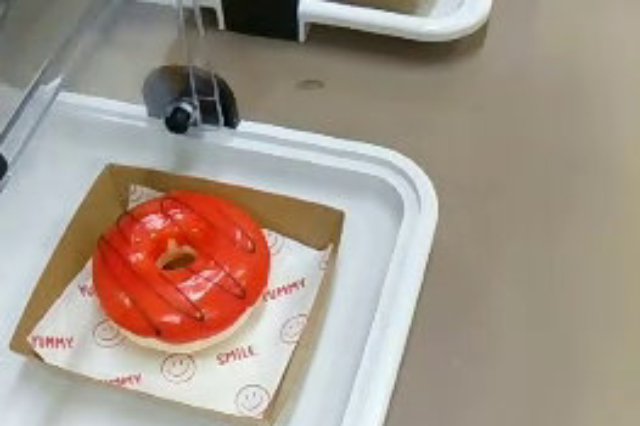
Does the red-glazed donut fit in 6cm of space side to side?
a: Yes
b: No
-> b
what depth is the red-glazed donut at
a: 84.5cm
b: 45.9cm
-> b
